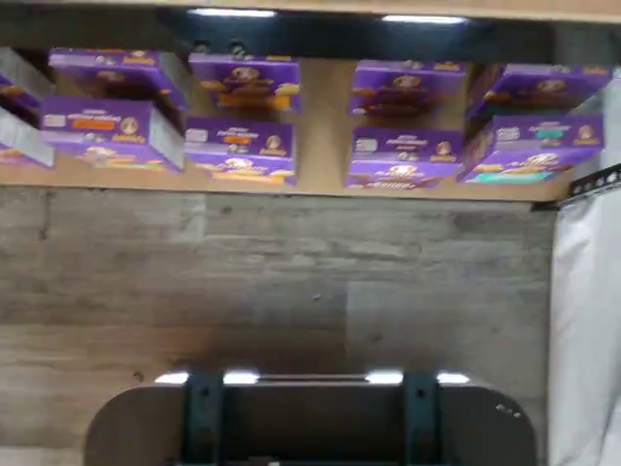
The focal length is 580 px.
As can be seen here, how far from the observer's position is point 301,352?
39.19 inches

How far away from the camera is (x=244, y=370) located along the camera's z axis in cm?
99.4

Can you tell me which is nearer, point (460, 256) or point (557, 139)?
point (557, 139)

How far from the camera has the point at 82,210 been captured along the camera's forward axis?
3.307 ft

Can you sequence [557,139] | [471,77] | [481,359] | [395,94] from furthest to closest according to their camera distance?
[481,359], [471,77], [395,94], [557,139]

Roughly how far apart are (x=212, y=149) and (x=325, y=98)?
277 mm

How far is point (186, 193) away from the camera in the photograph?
3.313 feet

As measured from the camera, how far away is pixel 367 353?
3.266ft

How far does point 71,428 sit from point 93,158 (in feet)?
1.531

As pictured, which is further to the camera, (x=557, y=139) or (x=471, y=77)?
(x=471, y=77)

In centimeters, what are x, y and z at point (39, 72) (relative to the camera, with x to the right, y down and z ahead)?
(-42.4, -25.9, 89.4)

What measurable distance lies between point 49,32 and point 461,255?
803mm

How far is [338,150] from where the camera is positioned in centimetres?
94.1

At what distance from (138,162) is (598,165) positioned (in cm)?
71.2

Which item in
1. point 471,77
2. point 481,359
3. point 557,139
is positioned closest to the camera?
point 557,139

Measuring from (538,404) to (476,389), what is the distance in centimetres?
39.2

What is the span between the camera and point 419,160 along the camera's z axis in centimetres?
73.8

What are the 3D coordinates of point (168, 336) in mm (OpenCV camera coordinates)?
(-256, 158, 997)

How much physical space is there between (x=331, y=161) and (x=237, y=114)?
0.552ft

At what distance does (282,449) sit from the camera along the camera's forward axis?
0.654 m

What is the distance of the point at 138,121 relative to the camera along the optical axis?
0.737 metres

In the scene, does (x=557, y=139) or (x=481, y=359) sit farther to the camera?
(x=481, y=359)

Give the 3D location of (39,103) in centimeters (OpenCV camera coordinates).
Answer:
(-42.6, -21.4, 90.0)
